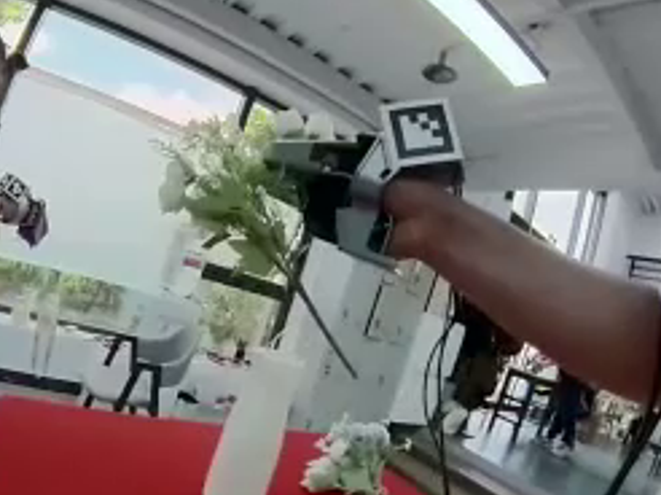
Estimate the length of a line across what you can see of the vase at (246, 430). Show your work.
Real size ≈ 9.0 cm
Opposite edges: (223, 422), (284, 443)
Size in the image = √((284 - 223)² + (443 - 422)²) = 65 px
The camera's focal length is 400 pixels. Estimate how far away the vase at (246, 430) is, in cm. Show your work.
Distance from the camera = focal length · real size / size in the image = 400 · 9.0 / 65 = 55.4 cm
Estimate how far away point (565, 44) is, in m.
1.828
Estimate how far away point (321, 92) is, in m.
3.036
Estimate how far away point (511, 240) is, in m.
0.326
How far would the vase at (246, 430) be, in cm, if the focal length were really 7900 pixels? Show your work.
Distance from the camera = focal length · real size / size in the image = 7900 · 9.0 / 65 = 1093.8 cm
